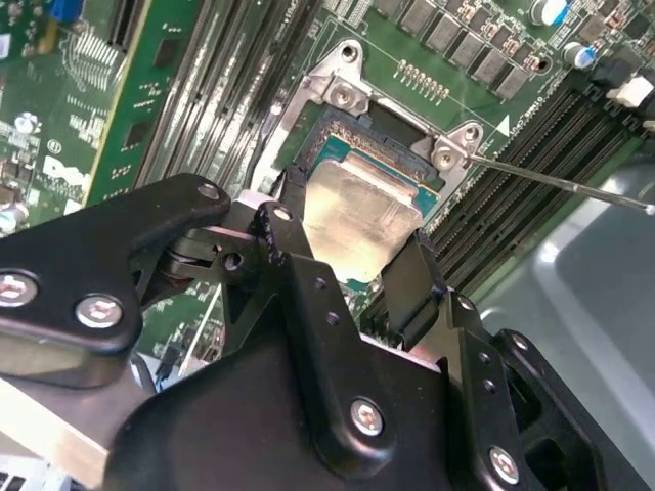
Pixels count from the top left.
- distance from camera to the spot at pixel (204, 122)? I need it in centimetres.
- Maybe 15cm.
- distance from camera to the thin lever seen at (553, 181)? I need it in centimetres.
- Maybe 12cm.
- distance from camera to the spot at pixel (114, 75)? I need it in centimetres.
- Maybe 14cm.
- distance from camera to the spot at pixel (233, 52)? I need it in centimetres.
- Maybe 14cm.
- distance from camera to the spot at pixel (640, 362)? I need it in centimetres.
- Maybe 13cm.
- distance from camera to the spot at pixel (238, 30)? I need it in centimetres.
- Maybe 13cm.
